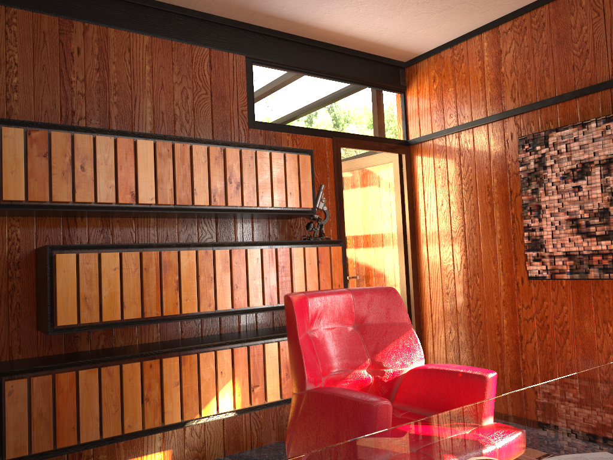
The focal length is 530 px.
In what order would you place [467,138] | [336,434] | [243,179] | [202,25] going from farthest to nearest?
[467,138] > [202,25] > [243,179] > [336,434]

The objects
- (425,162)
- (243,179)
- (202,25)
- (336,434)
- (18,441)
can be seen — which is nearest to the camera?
(336,434)

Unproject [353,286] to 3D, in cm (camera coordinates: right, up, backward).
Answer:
(39, -46, -440)

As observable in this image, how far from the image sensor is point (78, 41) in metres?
2.74

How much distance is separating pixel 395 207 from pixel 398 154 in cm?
41

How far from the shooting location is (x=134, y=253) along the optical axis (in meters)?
2.50

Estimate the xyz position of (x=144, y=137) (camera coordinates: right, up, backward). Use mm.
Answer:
(-794, 453, -2602)

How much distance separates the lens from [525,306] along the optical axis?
3271 millimetres

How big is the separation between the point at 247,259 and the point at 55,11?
5.21 ft

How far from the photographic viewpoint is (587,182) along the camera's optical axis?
9.51ft

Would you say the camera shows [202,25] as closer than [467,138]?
Yes

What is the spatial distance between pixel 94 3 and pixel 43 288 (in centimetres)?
151

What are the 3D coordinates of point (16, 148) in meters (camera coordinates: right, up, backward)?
(-1.23, 0.35, -2.25)

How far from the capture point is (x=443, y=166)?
380 cm

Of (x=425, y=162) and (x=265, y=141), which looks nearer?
(x=265, y=141)

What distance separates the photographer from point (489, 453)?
3.82ft

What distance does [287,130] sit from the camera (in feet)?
11.3

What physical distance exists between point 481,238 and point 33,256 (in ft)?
8.75

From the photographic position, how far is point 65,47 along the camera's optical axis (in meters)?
2.70

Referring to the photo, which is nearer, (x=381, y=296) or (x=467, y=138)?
(x=381, y=296)

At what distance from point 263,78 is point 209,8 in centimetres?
53

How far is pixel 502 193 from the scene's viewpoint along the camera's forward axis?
11.2 feet

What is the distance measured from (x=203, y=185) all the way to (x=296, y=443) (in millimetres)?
1393
